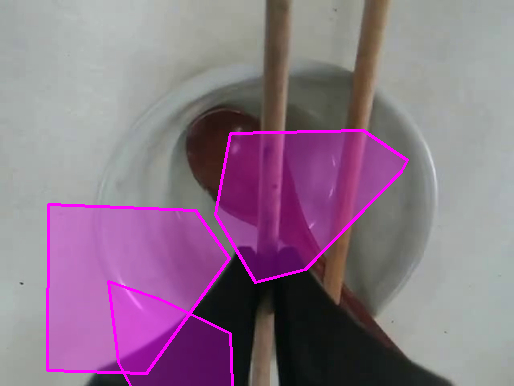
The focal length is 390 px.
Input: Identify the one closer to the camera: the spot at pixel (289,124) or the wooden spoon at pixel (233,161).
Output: The wooden spoon at pixel (233,161)
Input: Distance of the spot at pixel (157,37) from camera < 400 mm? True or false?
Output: True
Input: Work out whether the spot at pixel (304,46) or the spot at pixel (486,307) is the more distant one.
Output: The spot at pixel (486,307)
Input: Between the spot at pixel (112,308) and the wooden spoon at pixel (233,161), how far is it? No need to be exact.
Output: 119 mm
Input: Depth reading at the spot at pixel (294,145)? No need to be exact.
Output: 193 mm
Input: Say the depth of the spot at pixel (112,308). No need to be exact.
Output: 219 mm
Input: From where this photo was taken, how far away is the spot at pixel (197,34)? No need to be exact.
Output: 170 mm
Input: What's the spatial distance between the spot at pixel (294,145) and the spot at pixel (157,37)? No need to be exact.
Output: 78 mm
